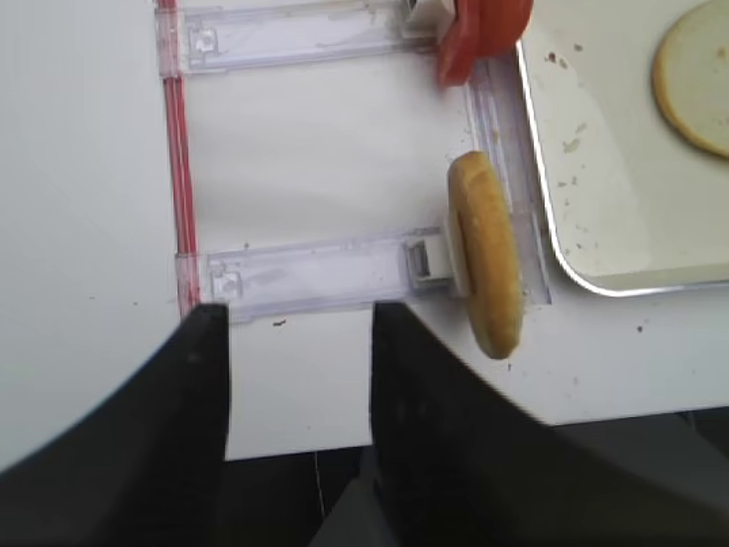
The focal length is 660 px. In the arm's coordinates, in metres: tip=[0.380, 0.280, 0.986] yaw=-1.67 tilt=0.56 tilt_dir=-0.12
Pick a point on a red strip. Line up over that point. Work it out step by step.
Red strip: pixel (191, 282)
Spot straight below the gripper: (290, 331)
Offset right in the image: about -0.052 m
Offset up in the image: about 0.026 m
Image right, in the arm's axes = (cos(yaw), sin(yaw)) = (cos(-1.67), sin(-1.67)) = (-0.099, -0.995)
Image up, in the arm's axes = (-sin(yaw), cos(yaw)) = (0.995, -0.099)
Move = offset right * image right + offset up * image up = -0.052 * (-0.099, -0.995) + 0.026 * (0.995, -0.099) = (0.031, 0.049) m
Goal = tip + move = (0.380, 0.280) + (0.031, 0.049) = (0.411, 0.329) m
Distance to move = sqrt(0.031^2 + 0.049^2) = 0.058 m
Already lined up (within 0.02 m)? 0.058 >= 0.02, so no
